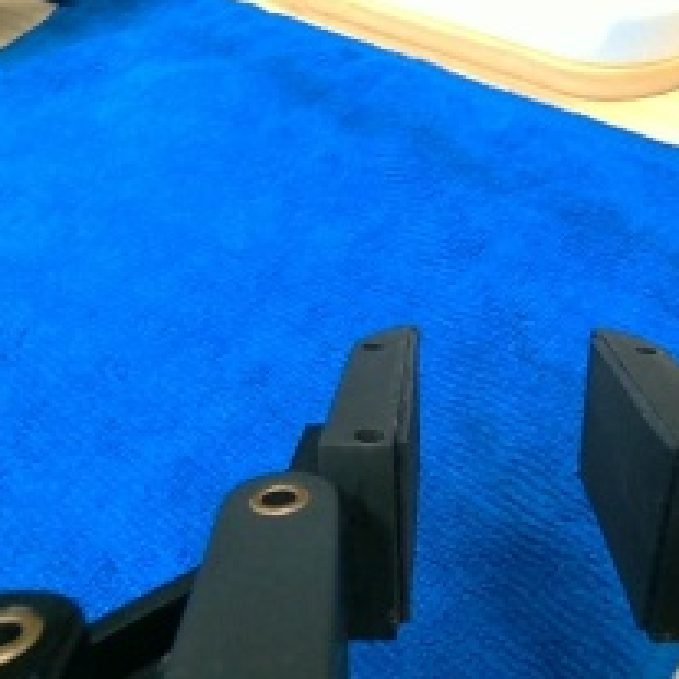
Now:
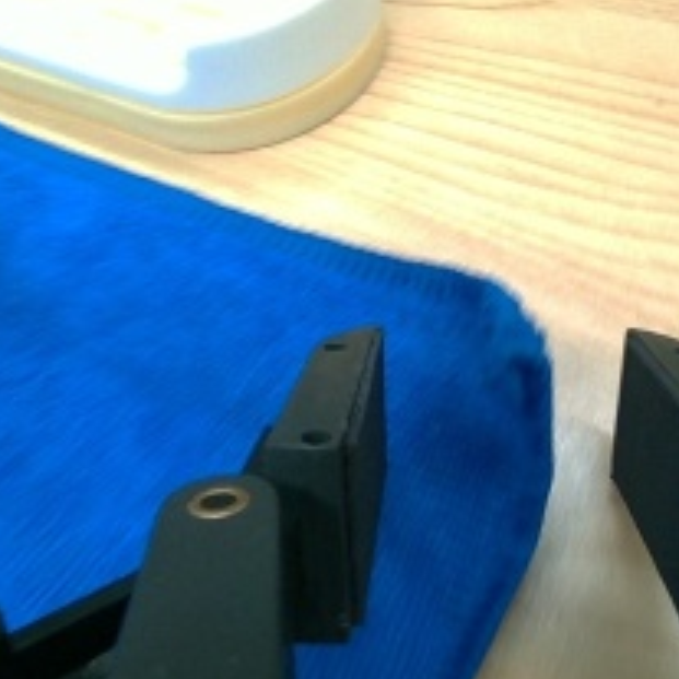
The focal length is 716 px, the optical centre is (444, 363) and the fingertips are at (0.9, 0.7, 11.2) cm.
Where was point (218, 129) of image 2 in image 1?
[604, 79]
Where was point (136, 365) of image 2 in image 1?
[557, 205]
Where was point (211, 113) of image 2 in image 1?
[604, 66]
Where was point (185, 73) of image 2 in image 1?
[605, 35]
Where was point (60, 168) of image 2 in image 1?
[484, 93]
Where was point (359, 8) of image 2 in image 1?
out of view
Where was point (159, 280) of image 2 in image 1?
[567, 161]
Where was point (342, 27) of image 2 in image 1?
out of view
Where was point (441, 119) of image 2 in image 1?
out of view
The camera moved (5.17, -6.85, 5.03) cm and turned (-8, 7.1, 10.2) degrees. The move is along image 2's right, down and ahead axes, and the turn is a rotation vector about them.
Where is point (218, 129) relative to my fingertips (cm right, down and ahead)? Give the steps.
Match in image 1: (604, 79)
Lens distortion: small
With the camera's turn undone = (604, 79) rotated by (8, -7.1, -10.2) degrees = (457, -56)
Shift in x = 457 - 218 = 239 px
Pixels from centre = 457 - 444 = 13 px
Depth = (focal length * move right - pixels from centre * move ahead) / shift = (716 * 5.17 - 13 * 5.03) / 239 = (3701.72 - 65.39) / 239 = 3636.33 / 239 = 15.2 cm
Right of the camera = (x - centre x) * depth / focal length = (218 - 444) * 15.2 / 716 = -4.8 cm
Down from the camera = (y - centre y) * depth / focal length = (129 - 363) * 15.2 / 716 = -5.0 cm
Offset = (right, down, depth) - fingertips = (-4.8, -5.0, 15.2) - (0.9, 0.7, 11.2) = (-5.7, -5.7, 4.0) cm
Between the fingers? no
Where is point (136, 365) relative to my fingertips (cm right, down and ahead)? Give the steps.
Match in image 1: (557, 205)
Lens distortion: small
With the camera's turn undone = (557, 205) rotated by (8, -7.1, -10.2) degrees = (431, 88)
Shift in x = 431 - 136 = 295 px
Pixels from centre = 431 - 444 = -13 px
Depth = (focal length * move right - pixels from centre * move ahead) / shift = (716 * 5.17 - (-13) * 5.03) / 295 = (3701.72 - (-65.39)) / 295 = 3767.11 / 295 = 12.8 cm
Right of the camera = (x - centre x) * depth / focal length = (136 - 444) * 12.8 / 716 = -5.5 cm
Down from the camera = (y - centre y) * depth / focal length = (365 - 363) * 12.8 / 716 = 0.0 cm
Offset = (right, down, depth) - fingertips = (-5.5, 0.0, 12.8) - (0.9, 0.7, 11.2) = (-6.4, -0.7, 1.6) cm
Between the fingers? no
